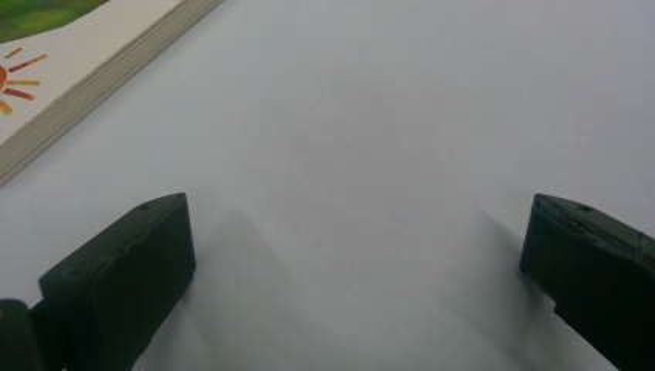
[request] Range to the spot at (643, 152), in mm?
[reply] 103
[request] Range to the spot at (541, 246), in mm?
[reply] 77
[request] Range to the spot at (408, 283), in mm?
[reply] 86
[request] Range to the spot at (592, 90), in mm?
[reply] 118
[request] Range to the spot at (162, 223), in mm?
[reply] 71
